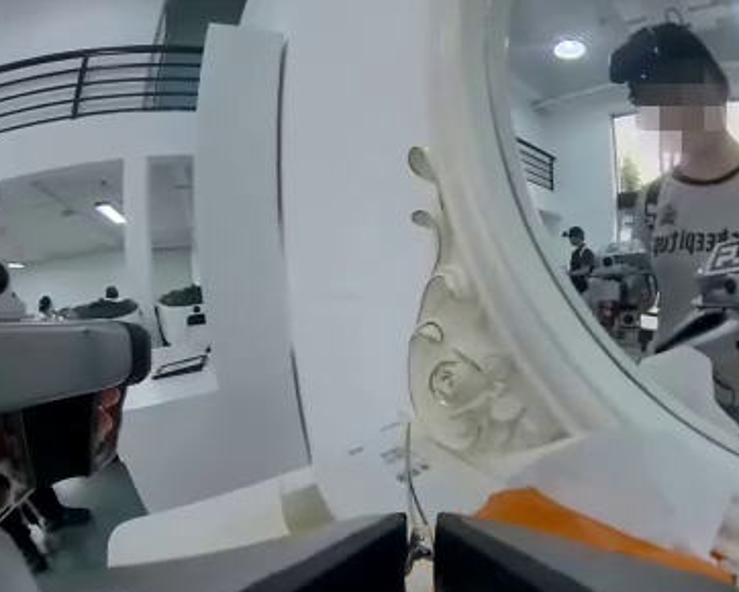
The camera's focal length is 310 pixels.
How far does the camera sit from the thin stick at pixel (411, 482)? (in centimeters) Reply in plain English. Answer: The estimated depth of the thin stick at pixel (411, 482) from the camera is 25.0 centimeters.
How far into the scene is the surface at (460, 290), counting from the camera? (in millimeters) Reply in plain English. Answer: The estimated depth of the surface at (460, 290) from the camera is 258 millimeters.
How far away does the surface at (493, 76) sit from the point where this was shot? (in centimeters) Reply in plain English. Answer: Seen from the camera, the surface at (493, 76) lies at a depth of 22.6 centimeters.
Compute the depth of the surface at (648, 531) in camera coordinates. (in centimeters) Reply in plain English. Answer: In this image, the depth of the surface at (648, 531) is roughly 7.5 centimeters.
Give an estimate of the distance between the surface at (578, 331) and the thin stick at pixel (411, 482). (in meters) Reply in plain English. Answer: The straight-line distance between the surface at (578, 331) and the thin stick at pixel (411, 482) is 0.199 meters.
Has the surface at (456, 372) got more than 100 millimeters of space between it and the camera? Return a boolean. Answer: True
